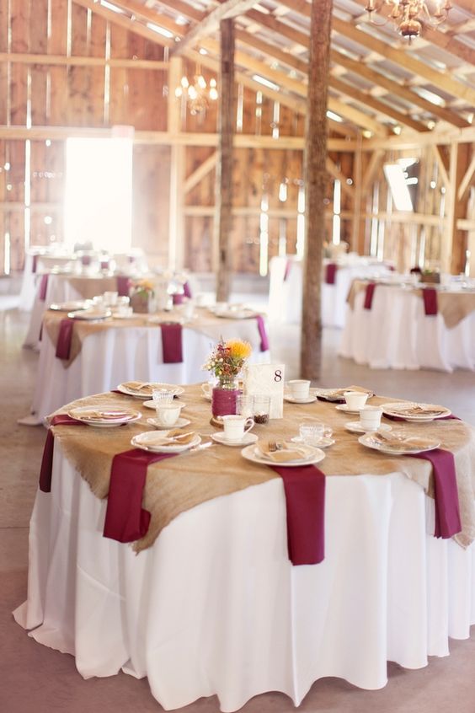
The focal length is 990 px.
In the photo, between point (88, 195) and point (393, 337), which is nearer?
point (393, 337)

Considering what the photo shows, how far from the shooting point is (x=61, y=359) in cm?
602

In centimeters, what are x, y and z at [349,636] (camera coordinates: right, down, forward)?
(35, 87, 307)

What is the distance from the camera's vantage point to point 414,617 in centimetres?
316

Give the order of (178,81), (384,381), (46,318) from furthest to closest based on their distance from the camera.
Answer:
(178,81)
(384,381)
(46,318)

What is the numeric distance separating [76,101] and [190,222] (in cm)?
232

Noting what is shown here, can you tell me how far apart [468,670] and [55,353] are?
359 centimetres

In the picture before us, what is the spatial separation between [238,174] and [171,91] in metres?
1.53

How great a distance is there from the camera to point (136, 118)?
46.2 ft

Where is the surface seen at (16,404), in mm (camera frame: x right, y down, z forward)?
(-1565, 337, 7035)

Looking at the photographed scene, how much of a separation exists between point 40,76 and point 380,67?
5156 millimetres

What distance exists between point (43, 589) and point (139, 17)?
11571mm

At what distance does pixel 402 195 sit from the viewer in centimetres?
1293

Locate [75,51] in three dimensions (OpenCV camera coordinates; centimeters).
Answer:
(-225, -422, 1379)

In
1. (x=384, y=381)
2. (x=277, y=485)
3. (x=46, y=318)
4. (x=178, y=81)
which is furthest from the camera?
(x=178, y=81)

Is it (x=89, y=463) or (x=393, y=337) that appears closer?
(x=89, y=463)

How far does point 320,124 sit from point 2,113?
284 inches

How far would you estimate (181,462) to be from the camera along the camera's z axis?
304cm

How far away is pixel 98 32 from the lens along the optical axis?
13.8 meters

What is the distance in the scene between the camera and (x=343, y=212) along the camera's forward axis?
578 inches

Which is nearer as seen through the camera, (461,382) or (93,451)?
(93,451)

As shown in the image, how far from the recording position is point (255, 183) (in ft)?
47.6

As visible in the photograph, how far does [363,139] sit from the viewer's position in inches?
565
